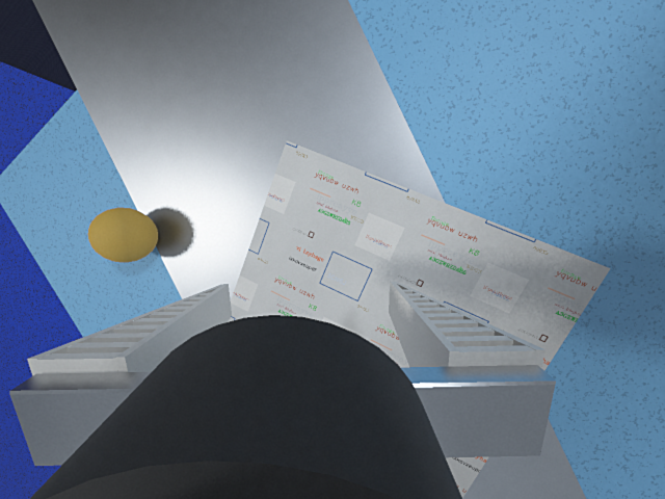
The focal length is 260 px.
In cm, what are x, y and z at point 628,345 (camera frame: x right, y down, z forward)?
(17.2, 5.6, 15.4)

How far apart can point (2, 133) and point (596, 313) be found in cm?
241.2

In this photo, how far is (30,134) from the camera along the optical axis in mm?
1391

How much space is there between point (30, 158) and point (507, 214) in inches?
14.79

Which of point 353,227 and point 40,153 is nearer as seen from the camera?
point 353,227

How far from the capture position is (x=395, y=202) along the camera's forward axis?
170 mm

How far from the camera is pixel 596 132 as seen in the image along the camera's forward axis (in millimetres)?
145

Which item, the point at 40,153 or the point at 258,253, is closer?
the point at 258,253

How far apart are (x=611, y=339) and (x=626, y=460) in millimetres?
77

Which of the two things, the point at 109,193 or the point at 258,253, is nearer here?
the point at 258,253

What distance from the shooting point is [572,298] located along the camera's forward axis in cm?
15.6

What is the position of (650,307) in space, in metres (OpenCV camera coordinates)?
(0.180, 0.033, 0.149)

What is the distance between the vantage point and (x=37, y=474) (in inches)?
67.08

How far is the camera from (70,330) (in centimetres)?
149.8

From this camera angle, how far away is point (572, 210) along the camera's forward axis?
0.15 meters

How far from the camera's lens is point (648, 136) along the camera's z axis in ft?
0.46

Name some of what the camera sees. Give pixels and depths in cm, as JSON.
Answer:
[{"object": "ball", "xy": [123, 235], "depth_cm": 17.6}]

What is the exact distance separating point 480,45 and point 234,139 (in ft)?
0.54
